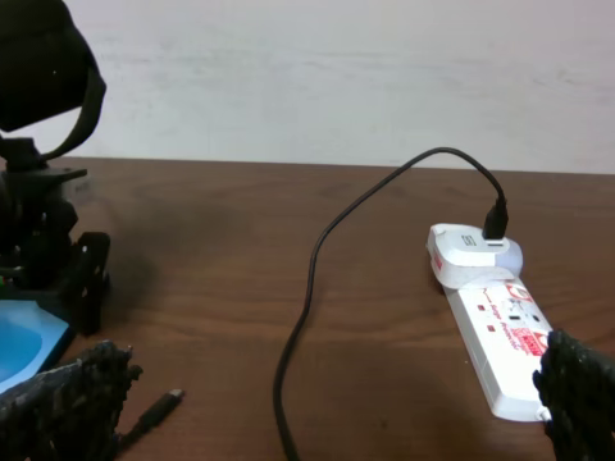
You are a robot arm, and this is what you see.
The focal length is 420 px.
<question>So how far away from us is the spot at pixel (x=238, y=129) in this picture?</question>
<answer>59.8cm</answer>
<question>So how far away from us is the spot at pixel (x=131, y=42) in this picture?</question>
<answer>54.3cm</answer>
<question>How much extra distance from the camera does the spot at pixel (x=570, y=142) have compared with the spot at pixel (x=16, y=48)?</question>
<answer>36.3cm</answer>
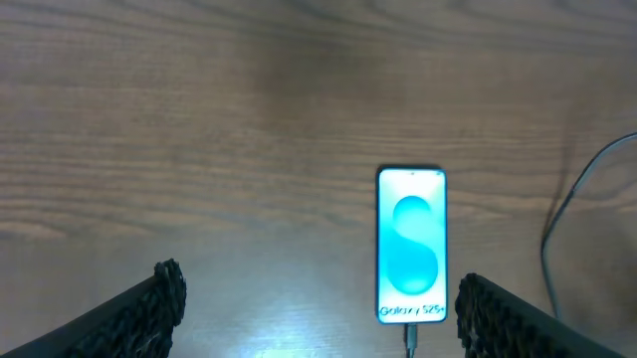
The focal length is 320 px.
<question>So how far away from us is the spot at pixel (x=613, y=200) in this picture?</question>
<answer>37.8cm</answer>
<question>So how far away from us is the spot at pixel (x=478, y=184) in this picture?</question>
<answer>35.5cm</answer>
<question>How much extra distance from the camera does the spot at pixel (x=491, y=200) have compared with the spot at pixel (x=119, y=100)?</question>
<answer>4.7cm</answer>
